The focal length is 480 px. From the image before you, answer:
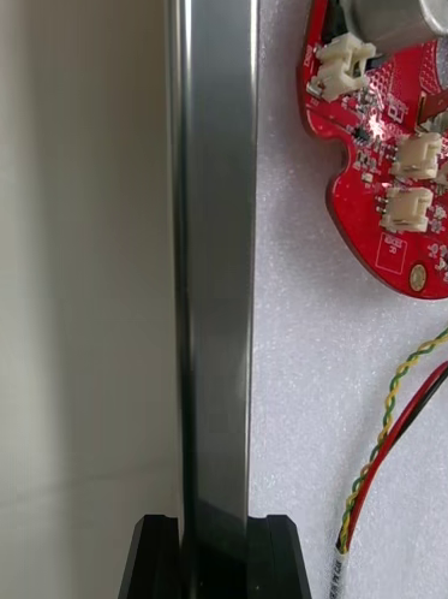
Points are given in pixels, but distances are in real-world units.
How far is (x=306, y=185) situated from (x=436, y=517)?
0.179 metres

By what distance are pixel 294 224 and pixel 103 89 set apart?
0.065m

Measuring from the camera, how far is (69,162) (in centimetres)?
10.9

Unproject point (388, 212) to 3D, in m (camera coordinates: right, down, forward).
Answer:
(0.052, -0.028, 0.150)

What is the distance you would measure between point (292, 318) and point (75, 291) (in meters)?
0.068

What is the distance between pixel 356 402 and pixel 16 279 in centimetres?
12.5

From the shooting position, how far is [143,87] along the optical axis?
111 millimetres

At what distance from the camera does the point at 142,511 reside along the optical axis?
5.81 inches

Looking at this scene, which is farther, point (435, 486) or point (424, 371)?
point (435, 486)

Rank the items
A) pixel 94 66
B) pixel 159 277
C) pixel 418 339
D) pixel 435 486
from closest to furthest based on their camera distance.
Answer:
1. pixel 94 66
2. pixel 159 277
3. pixel 418 339
4. pixel 435 486

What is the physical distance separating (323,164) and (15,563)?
14.6cm

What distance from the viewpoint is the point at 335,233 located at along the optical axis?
15.0 cm

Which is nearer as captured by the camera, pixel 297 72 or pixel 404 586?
pixel 297 72

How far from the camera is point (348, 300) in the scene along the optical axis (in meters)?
0.160

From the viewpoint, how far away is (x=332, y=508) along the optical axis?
188mm

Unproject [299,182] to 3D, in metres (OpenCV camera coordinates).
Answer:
(0.022, -0.034, 0.138)

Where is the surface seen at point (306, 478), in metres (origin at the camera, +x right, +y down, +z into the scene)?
(0.031, 0.066, 0.176)

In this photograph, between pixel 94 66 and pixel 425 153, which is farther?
pixel 425 153

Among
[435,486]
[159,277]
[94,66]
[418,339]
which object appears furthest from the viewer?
[435,486]

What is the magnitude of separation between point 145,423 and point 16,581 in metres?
0.058

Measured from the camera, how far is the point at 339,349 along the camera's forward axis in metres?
0.165

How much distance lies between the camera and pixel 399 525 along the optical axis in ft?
0.699

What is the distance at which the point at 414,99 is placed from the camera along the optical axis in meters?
0.145
